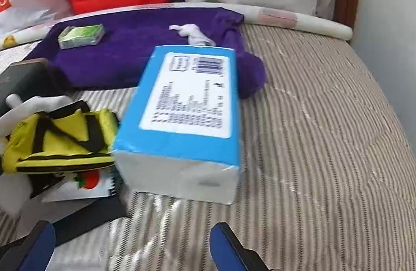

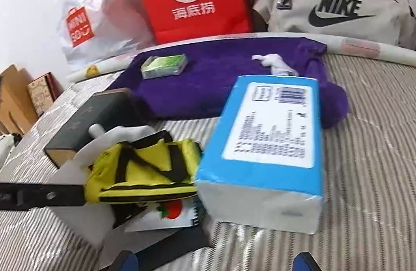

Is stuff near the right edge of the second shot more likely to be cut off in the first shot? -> no
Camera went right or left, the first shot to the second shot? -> left
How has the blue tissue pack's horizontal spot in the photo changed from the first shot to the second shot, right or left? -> right
